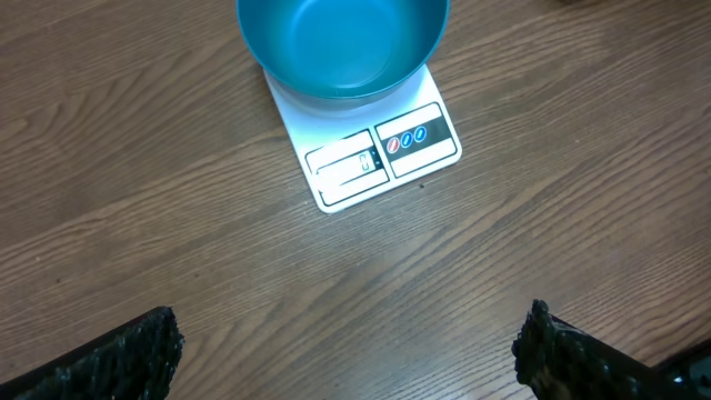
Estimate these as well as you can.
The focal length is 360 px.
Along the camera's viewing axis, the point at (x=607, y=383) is 67 millimetres out.
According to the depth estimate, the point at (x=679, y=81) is 379 millimetres from the camera.
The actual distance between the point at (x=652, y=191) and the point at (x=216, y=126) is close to 453 millimetres.
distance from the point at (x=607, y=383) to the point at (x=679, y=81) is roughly 458 millimetres
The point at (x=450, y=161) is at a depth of 354 millimetres.
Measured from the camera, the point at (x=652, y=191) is 365 millimetres away.
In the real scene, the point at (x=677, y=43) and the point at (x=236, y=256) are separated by 515 millimetres, point to point.
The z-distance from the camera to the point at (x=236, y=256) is 356 millimetres.
